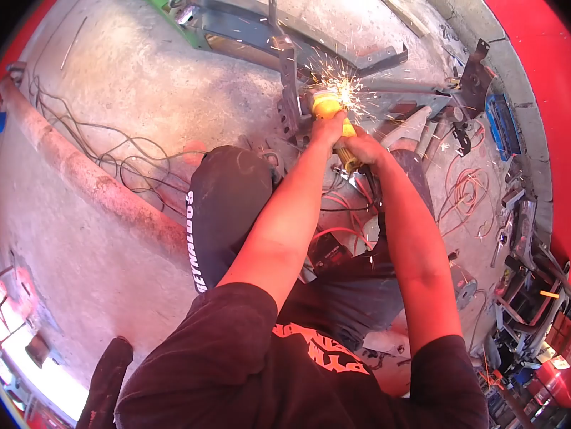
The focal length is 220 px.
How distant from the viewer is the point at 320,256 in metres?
0.73

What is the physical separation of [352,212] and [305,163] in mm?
496

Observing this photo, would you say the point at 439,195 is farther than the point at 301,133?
Yes

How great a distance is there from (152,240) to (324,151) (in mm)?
477

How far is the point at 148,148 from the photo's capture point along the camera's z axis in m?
0.66

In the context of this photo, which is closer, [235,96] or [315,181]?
[315,181]

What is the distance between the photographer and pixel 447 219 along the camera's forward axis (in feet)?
2.92

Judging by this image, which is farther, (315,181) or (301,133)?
(301,133)

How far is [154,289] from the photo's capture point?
802mm

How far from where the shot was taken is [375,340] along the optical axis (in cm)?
71.3

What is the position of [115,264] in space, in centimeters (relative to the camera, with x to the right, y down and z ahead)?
(-77.6, 21.5, 75.1)

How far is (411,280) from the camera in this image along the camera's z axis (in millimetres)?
274

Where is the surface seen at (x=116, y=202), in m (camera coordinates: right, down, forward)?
(-0.465, -0.038, 0.466)

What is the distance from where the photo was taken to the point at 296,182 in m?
0.34

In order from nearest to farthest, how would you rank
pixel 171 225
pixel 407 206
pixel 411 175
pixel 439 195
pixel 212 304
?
pixel 212 304
pixel 407 206
pixel 171 225
pixel 411 175
pixel 439 195

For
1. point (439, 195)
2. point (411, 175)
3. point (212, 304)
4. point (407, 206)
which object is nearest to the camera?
point (212, 304)

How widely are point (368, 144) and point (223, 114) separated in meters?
0.51

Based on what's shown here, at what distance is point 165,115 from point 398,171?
29.27 inches

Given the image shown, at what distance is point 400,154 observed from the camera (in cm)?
67.5

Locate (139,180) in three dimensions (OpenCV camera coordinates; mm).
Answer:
(-549, -131, 679)

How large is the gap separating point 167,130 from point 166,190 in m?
0.22

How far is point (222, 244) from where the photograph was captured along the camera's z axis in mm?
287

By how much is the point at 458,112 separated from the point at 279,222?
833 millimetres
